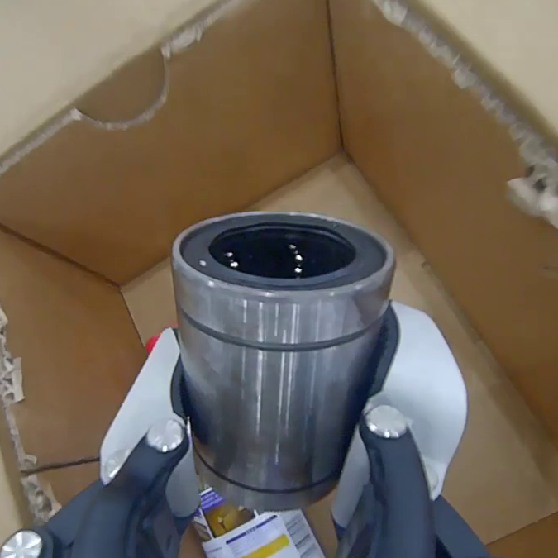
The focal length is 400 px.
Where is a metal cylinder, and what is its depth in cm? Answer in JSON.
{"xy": [279, 299], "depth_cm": 7.7}
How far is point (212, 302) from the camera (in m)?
0.082
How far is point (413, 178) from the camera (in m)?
0.224
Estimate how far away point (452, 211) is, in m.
0.203
